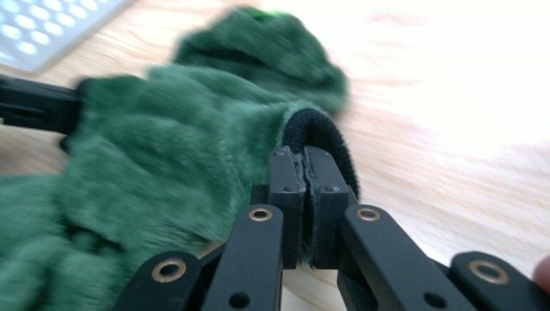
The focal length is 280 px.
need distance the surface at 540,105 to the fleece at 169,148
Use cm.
18.2 centimetres.
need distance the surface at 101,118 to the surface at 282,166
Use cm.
12.1 centimetres.
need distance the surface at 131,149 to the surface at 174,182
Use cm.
2.4 centimetres.
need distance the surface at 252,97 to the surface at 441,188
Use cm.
10.0 centimetres.
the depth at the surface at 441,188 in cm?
12.6 centimetres.
